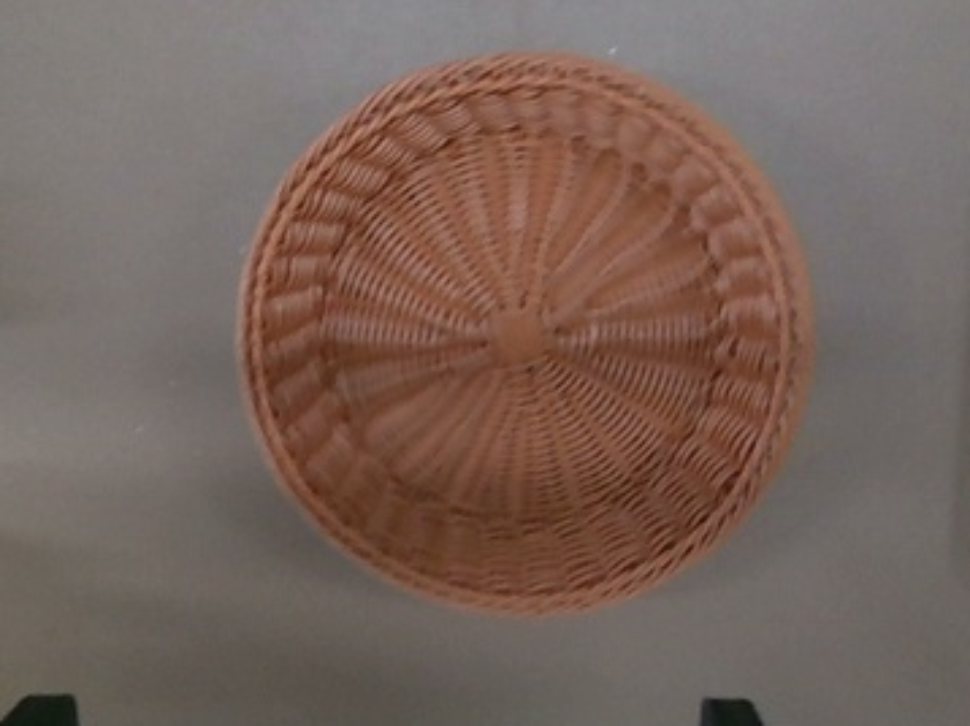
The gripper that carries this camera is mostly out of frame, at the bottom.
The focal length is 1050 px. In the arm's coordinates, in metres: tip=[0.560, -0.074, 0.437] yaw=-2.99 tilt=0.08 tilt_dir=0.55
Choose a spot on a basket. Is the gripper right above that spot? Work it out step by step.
Basket: pixel (524, 331)
Going straight down, the gripper lands at: (504, 321)
Gap right in the picture ~ 0.010 m
Gap up in the picture ~ -0.006 m
Picture right, in the arm's axes = (cos(yaw), sin(yaw)) = (cos(-2.99), sin(-2.99)) = (-0.989, -0.151)
Picture up, in the arm's axes = (-sin(yaw), cos(yaw)) = (0.151, -0.989)
Move = gap right * picture right + gap up * picture up = 0.010 * (-0.989, -0.151) + (-0.006) * (0.151, -0.989) = (-0.011, 0.004) m
Goal = tip + move = (0.560, -0.074) + (-0.011, 0.004) = (0.549, -0.070) m
Length of the move = sqrt((-0.011)**2 + 0.004**2) = 0.012 m
Lined up (within 0.02 m)? 0.012 < 0.02, so yes
